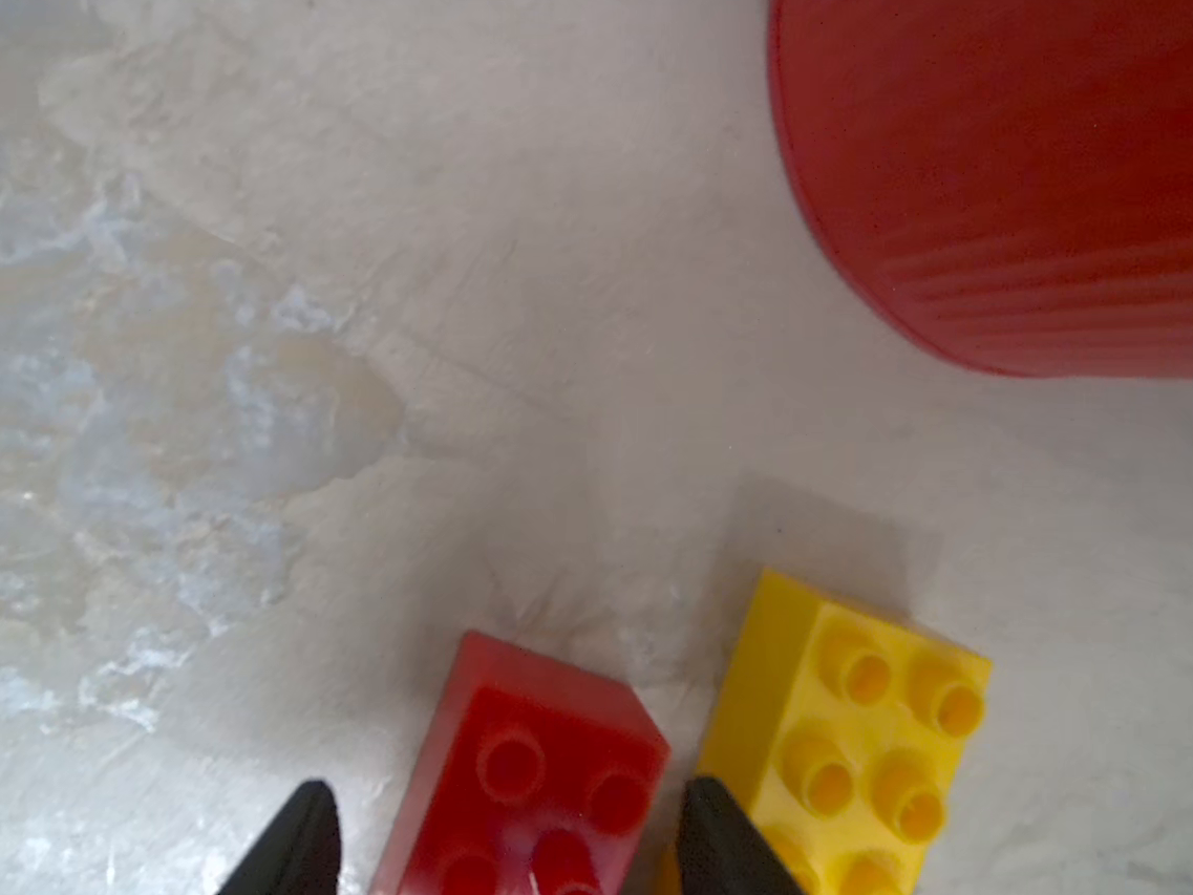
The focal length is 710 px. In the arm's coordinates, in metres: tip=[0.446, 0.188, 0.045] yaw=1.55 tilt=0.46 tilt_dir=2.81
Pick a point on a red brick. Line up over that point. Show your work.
Red brick: at (527, 874)
Spot straight below the gripper: (509, 812)
Offset right in the picture ≈ 0.003 m
Offset up in the picture ≈ -0.010 m
Picture right, in the arm's axes = (cos(yaw), sin(yaw)) = (cos(1.55), sin(1.55)) = (0.021, 1.000)
Picture up, in the arm's axes = (-sin(yaw), cos(yaw)) = (-1.000, 0.021)
Move = offset right · picture right + offset up · picture up = 0.003 · (0.021, 1.000) + (-0.010) · (-1.000, 0.021) = (0.010, 0.003) m
New position = tip + move = (0.446, 0.188) + (0.010, 0.003) = (0.456, 0.191) m
Length of the move = √(0.010² + 0.003²) = 0.010 m
Already lined up (within 0.02 m)? 0.010 < 0.02, so yes
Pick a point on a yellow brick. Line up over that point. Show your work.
Yellow brick: at (855, 762)
Spot straight below the gripper: (509, 812)
Offset right in the picture ≈ 0.055 m
Offset up in the picture ≈ 0.002 m
Picture right, in the arm's axes = (cos(yaw), sin(yaw)) = (cos(1.55), sin(1.55)) = (0.021, 1.000)
Picture up, in the arm's axes = (-sin(yaw), cos(yaw)) = (-1.000, 0.021)
Move = offset right · picture right + offset up · picture up = 0.055 · (0.021, 1.000) + 0.002 · (-1.000, 0.021) = (-0.001, 0.055) m
New position = tip + move = (0.446, 0.188) + (-0.001, 0.055) = (0.445, 0.243) m
Length of the move = √((-0.001)² + 0.055²) = 0.055 m
Already lined up (within 0.02 m)? 0.055 ≥ 0.02, so no
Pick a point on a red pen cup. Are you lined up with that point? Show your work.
Red pen cup: at (1149, 78)
Spot straight below the gripper: (509, 812)
Offset right in the picture ≈ 0.054 m
Offset up in the picture ≈ 0.082 m
Picture right, in the arm's axes = (cos(yaw), sin(yaw)) = (cos(1.55), sin(1.55)) = (0.021, 1.000)
Picture up, in the arm's axes = (-sin(yaw), cos(yaw)) = (-1.000, 0.021)
Move = offset right · picture right + offset up · picture up = 0.054 · (0.021, 1.000) + 0.082 · (-1.000, 0.021) = (-0.081, 0.056) m
New position = tip + move = (0.446, 0.188) + (-0.081, 0.056) = (0.365, 0.244) m
Length of the move = √((-0.081)² + 0.056²) = 0.098 m
Lined up (within 0.02 m)? 0.098 ≥ 0.02, so no
